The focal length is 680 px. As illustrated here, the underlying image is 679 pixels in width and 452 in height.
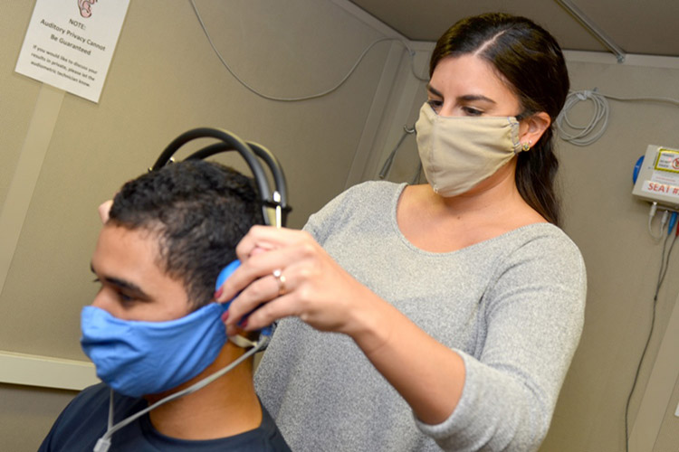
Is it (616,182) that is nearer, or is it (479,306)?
(479,306)

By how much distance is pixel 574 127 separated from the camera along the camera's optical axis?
240 cm

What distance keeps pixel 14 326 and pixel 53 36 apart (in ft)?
2.91

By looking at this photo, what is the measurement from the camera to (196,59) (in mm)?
2260

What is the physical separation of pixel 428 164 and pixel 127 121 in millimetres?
1209

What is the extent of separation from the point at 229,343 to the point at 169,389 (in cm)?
11

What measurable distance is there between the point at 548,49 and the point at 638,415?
1.32 meters

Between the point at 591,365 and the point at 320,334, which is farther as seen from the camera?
the point at 591,365

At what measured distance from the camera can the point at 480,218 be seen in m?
1.32

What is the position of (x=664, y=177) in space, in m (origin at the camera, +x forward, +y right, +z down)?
(2.11, 1.01, -0.15)

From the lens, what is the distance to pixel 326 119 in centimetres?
271

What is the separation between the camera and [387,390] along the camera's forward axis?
4.02ft

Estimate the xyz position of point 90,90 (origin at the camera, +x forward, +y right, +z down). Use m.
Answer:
(2.05, -0.76, -0.41)

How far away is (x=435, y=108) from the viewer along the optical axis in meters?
1.31

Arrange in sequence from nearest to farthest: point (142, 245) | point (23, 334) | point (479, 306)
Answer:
point (142, 245) < point (479, 306) < point (23, 334)

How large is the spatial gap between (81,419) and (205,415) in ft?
1.12

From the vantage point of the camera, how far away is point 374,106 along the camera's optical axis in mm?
2889

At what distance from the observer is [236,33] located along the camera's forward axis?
2.34 metres

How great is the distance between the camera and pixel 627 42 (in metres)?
2.19

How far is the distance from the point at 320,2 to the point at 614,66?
1072 millimetres

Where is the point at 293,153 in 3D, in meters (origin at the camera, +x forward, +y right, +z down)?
(2.62, -0.18, -0.28)

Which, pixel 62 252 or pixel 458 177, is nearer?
pixel 458 177

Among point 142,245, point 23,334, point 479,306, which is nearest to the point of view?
point 142,245
